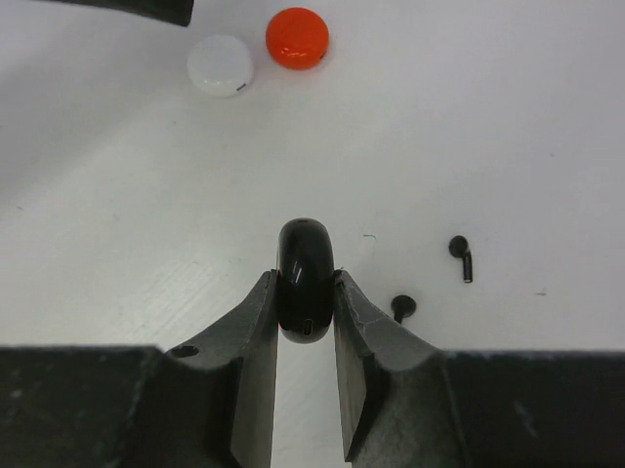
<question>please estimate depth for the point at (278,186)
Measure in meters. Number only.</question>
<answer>0.272</answer>
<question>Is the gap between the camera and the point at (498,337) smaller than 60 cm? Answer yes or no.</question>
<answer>yes</answer>
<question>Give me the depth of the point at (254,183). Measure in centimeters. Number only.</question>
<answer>27.2</answer>
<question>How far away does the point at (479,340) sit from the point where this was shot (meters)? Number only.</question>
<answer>0.250</answer>
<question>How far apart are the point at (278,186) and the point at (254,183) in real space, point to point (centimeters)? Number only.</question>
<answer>1.7</answer>
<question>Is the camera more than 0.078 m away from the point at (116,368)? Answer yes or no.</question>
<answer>no</answer>
